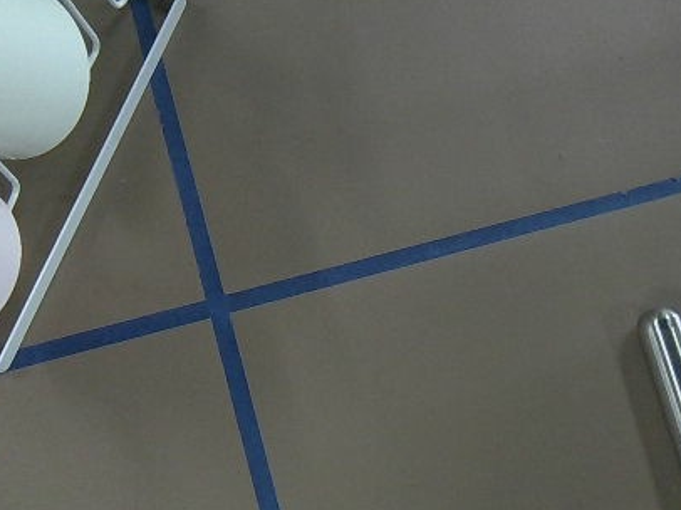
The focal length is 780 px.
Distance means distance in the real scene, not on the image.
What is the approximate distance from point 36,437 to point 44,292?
74 mm

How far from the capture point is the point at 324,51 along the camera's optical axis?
1.462 feet

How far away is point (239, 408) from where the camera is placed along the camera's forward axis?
403 mm

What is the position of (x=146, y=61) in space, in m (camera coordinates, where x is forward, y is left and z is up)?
(0.430, 0.103, 0.103)

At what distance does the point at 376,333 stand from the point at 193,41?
0.190m

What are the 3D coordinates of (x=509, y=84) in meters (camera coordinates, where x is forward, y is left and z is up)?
(0.446, -0.096, 0.097)

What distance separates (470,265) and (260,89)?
0.494ft

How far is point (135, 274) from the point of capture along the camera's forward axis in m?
0.416

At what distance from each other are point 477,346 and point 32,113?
24.1cm

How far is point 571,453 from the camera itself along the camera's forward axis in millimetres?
404

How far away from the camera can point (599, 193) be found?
0.435m

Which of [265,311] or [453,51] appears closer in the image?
[265,311]

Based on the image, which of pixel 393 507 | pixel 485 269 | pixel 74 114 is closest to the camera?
pixel 74 114

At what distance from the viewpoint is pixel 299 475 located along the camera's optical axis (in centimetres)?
39.7

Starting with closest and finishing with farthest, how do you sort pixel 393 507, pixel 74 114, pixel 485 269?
pixel 74 114
pixel 393 507
pixel 485 269

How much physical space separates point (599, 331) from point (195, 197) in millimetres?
231

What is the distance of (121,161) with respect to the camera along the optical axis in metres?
0.428

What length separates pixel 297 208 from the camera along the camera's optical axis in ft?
1.400

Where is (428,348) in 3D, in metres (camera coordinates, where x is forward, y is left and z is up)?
(0.413, -0.047, -0.050)

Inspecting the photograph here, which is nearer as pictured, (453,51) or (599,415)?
(599,415)

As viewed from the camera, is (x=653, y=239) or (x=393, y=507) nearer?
(x=393, y=507)

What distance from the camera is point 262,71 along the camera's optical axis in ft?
1.449

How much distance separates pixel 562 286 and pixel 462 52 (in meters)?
0.144
